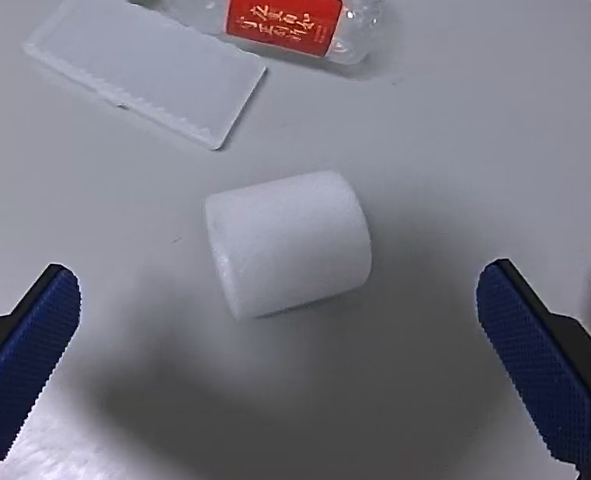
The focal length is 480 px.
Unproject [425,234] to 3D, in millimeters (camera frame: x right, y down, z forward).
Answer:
(56, -1, 201)

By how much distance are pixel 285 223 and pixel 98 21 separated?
0.439 ft

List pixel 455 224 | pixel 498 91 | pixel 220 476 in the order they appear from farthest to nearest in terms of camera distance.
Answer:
pixel 498 91
pixel 455 224
pixel 220 476

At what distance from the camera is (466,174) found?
0.704 feet

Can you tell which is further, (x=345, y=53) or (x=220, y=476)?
(x=345, y=53)

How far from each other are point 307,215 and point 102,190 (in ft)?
0.279

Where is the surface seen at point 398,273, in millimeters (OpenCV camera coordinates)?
(42, 14, 193)

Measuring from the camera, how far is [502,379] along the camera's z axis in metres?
0.187

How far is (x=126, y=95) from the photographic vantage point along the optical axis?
0.185 meters

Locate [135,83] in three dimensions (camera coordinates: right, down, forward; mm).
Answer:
(-68, -64, 185)

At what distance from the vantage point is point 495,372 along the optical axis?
187mm

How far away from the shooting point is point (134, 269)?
0.174 metres

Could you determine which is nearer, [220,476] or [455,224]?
[220,476]

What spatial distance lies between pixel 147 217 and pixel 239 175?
41mm

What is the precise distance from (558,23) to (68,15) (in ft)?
1.012

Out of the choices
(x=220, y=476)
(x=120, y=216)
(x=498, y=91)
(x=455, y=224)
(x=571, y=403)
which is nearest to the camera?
(x=571, y=403)

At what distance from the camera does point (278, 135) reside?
20.2cm

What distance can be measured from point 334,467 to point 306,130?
5.54 inches

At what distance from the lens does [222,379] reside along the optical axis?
169mm

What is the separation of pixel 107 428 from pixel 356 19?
186 mm

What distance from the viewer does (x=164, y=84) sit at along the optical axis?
0.189 meters

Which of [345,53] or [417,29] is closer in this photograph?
[345,53]

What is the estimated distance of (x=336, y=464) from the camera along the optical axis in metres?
0.166
